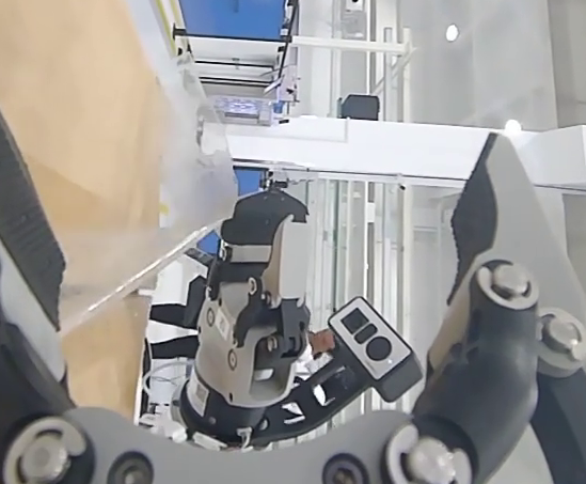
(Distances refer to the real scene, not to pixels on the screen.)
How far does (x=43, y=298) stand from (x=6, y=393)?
0.075 ft

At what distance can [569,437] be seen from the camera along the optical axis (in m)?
0.082

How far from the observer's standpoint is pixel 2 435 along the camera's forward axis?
6.9 centimetres

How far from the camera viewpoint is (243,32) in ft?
13.490

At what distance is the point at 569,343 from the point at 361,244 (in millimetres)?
6927

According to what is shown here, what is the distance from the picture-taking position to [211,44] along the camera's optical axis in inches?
164.43

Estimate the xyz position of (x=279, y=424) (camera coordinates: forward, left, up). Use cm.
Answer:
(35.3, 1.0, -11.2)

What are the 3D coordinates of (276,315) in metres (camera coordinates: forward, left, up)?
(0.314, 0.010, -0.042)

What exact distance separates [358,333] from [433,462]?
1.064ft

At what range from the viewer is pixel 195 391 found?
356 millimetres

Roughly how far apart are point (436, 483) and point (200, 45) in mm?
4535

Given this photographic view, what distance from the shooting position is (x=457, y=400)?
77 millimetres

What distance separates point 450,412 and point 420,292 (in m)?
6.958

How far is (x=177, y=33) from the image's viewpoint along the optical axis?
4.046 metres

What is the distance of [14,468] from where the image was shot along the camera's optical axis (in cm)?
6.3

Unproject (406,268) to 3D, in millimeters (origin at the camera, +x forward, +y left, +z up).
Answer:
(6832, -1409, -305)

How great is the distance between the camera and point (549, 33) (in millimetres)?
4921

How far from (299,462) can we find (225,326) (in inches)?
10.68
